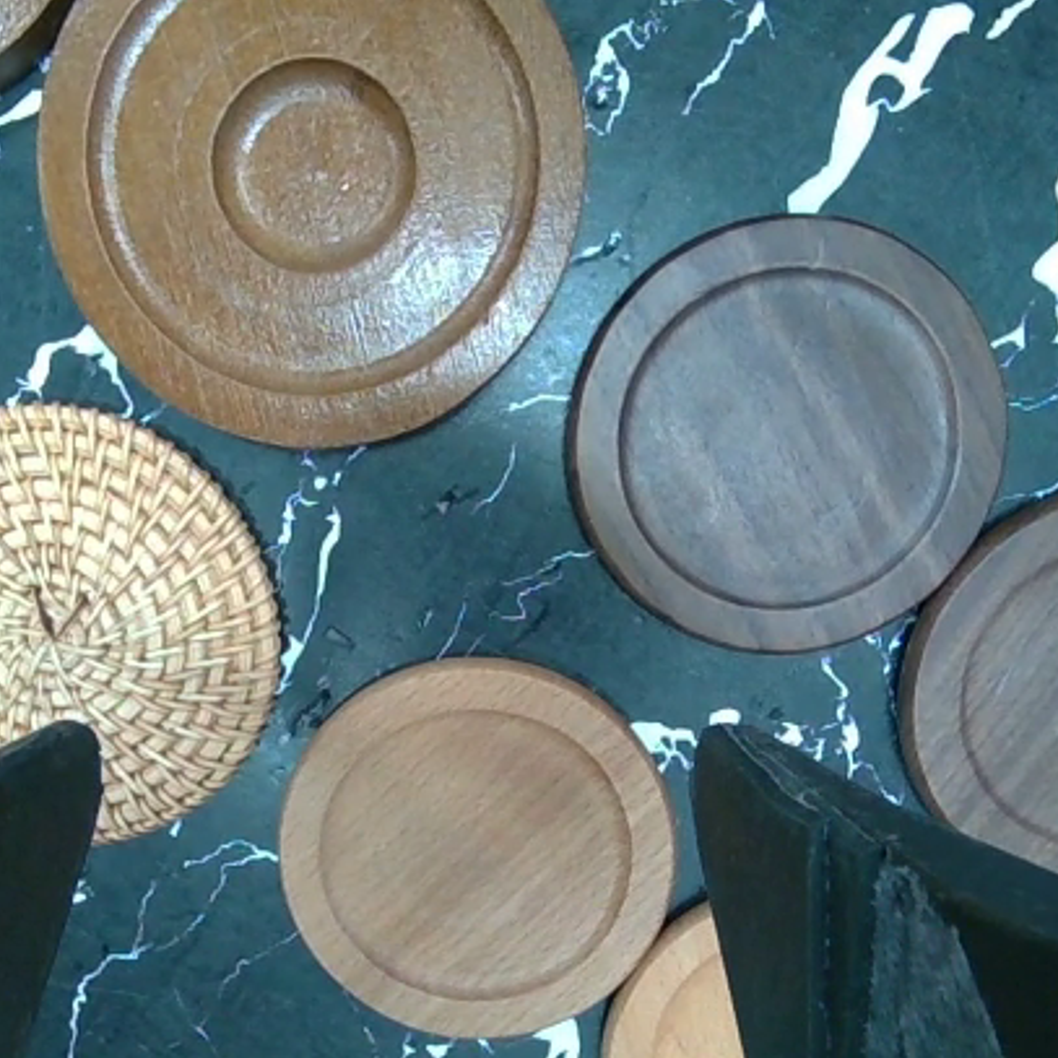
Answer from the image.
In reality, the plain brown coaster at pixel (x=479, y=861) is 0.09 metres wide.
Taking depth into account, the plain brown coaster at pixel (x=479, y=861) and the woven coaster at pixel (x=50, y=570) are 0.11 metres apart.
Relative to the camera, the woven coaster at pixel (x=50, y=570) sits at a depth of 0.22 metres.
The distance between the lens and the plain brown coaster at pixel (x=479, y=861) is 0.23 metres.
